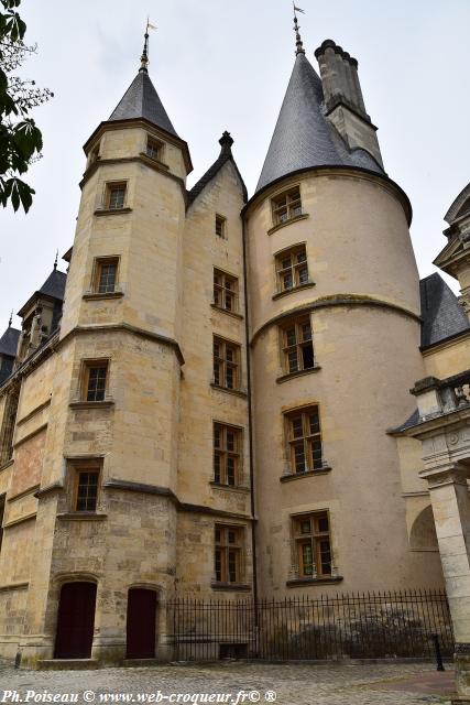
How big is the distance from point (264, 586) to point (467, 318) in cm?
940

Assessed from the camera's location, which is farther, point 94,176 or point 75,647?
point 94,176

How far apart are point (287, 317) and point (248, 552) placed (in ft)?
23.1

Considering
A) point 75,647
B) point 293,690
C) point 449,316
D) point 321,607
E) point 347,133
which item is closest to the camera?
point 293,690

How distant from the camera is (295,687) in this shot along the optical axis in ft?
28.7

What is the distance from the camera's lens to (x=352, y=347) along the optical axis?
16984 millimetres

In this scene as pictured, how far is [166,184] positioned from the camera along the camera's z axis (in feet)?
62.6

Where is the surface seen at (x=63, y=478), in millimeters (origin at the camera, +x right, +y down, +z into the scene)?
(-3972, 2916, 13633)

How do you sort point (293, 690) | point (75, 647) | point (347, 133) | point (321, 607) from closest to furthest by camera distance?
1. point (293, 690)
2. point (75, 647)
3. point (321, 607)
4. point (347, 133)

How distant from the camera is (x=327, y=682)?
9.41 metres

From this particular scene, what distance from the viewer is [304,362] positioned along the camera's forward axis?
18.0m

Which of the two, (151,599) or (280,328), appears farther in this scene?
(280,328)

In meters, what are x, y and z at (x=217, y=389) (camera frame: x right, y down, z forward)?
(-0.54, 1.12, 17.97)

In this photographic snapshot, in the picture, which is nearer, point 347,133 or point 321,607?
point 321,607

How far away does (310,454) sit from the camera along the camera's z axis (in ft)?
54.7

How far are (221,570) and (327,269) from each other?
9.37 meters

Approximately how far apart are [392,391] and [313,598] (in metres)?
5.85

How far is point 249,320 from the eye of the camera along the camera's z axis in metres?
20.3

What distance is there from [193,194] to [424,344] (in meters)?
9.52

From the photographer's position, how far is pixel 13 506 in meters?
18.5

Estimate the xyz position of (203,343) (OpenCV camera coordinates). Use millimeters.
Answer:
(-994, -291, 18344)

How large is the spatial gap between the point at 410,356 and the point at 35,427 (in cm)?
1170

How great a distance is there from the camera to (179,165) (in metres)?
19.9
